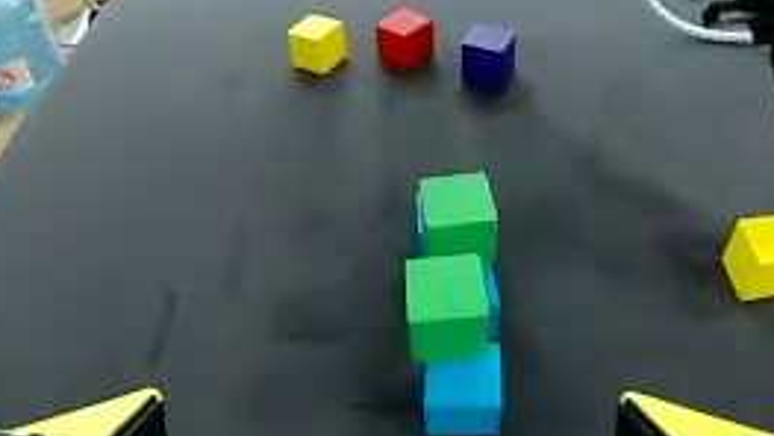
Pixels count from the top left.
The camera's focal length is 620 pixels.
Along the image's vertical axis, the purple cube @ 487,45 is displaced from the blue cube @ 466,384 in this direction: up.
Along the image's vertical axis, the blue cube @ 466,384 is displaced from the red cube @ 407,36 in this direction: down.
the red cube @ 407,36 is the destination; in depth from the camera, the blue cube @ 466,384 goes farther
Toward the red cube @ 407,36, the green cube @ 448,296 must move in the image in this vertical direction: up.
